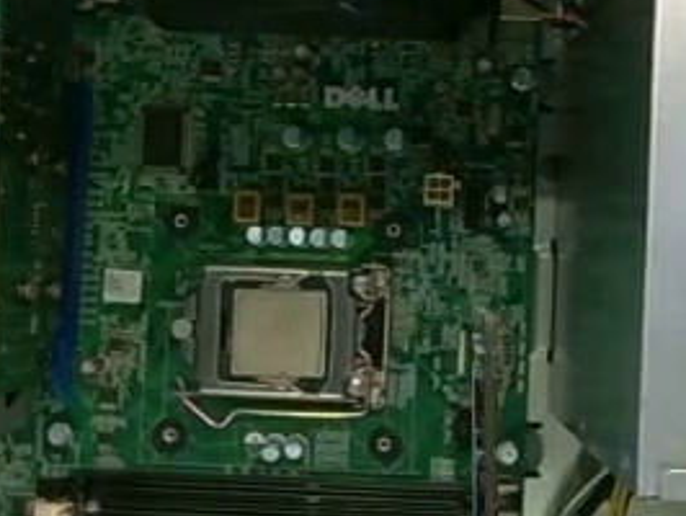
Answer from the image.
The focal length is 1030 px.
Order the point at x=189, y=377 and the point at x=633, y=83 by distance to the camera: which is closest?
[a] the point at x=633, y=83
[b] the point at x=189, y=377
a
Give the depth of the point at x=290, y=207 relative to the camera.
[a] 358 mm
[b] 1054 mm
[c] 208 mm
[d] 614 mm
a
Tell me the distance from the camera to the point at x=83, y=331.
[a] 766 mm
[b] 366 mm
b
What's the depth to the point at x=462, y=63?
[a] 554 mm
[b] 235 mm
[c] 153 mm
[d] 361 mm
d
Give me the depth of the point at x=19, y=488.
[a] 365 mm
[b] 798 mm
[c] 3812 mm
[d] 1744 mm
a
What distance is the point at x=207, y=501 from the camera at?
[a] 356 mm
[b] 185 mm
a
